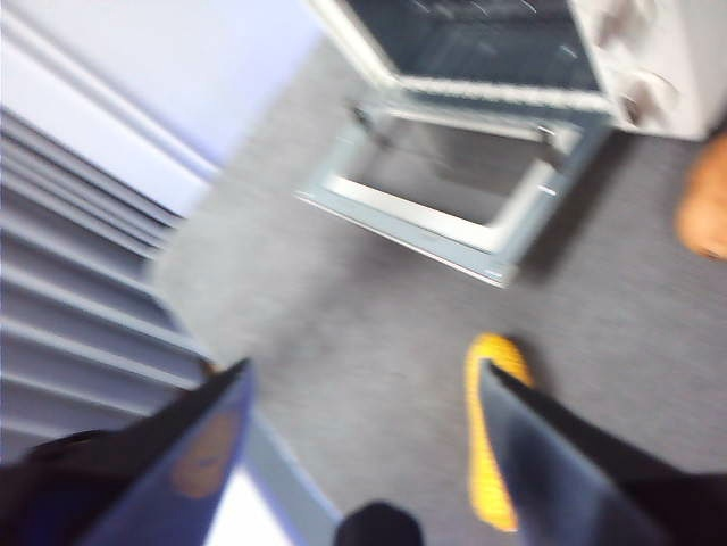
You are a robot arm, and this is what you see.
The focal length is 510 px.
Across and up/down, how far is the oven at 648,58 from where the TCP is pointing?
right: 6.7 in / up: 3.2 in

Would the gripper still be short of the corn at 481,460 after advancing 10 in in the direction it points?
no

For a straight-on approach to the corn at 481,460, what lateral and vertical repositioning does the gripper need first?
right: 2.9 in / down: 6.7 in

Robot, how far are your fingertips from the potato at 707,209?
~11.0 in

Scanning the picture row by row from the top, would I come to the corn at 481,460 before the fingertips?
no

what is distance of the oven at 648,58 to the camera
~12.5 in

